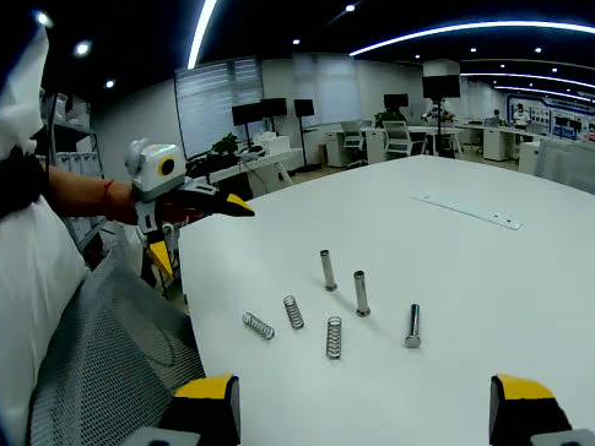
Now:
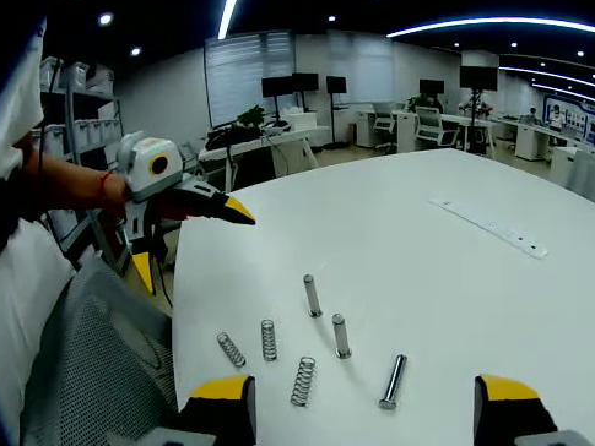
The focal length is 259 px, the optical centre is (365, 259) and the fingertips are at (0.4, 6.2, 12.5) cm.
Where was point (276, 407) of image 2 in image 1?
[312, 364]
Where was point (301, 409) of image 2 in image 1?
[335, 361]
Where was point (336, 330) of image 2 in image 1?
[358, 288]
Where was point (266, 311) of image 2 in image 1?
[285, 291]
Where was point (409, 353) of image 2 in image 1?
[420, 303]
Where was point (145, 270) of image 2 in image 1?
[164, 256]
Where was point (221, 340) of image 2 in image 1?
[247, 319]
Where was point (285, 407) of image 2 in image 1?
[320, 362]
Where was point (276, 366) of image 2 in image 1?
[304, 333]
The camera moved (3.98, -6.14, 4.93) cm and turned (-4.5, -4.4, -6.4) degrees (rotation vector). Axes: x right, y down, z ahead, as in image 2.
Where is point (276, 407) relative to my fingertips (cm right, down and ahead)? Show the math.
Match in image 1: (312, 364)
Lens distortion: too large to triangulate
Estimated depth ≈ 21.3 cm
Right of the camera ≈ -8.7 cm
Down from the camera ≈ 14.5 cm
Offset = (right, down, depth) − fingertips = (-8.7, 14.5, 21.3) − (0.4, 6.2, 12.5) = (-9.1, 8.3, 8.8) cm
Between the fingers? no
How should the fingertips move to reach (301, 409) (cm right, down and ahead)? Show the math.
Match in image 1: (335, 361)
Lens distortion: too large to triangulate
Estimated depth ≈ 21.3 cm
Right of the camera ≈ -6.2 cm
Down from the camera ≈ 14.5 cm
Offset = (right, down, depth) − fingertips = (-6.2, 14.5, 21.3) − (0.4, 6.2, 12.5) = (-6.6, 8.3, 8.8) cm
Between the fingers? no
